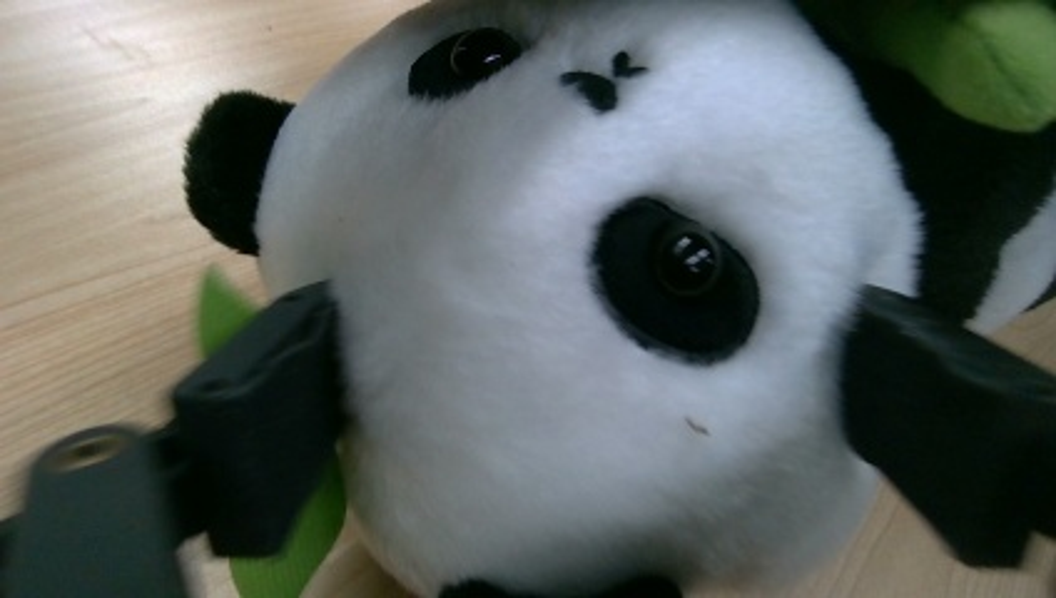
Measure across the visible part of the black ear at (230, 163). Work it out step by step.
Actual size ≈ 3.1 cm
Opposite edges: (213, 234), (248, 94)
Apparent size = √((248 - 213)² + (234 - 94)²) = 144 px
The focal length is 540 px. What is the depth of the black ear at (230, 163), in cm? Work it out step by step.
Distance = focal length · actual size / apparent size = 540 · 3.1 / 144 = 11.6 cm
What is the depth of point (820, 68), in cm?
8.4
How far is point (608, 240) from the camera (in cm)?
7.0
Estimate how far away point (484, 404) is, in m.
0.07
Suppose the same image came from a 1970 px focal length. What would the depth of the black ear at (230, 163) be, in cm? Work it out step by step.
Distance = focal length · actual size / apparent size = 1970 · 3.1 / 144 = 42.4 cm
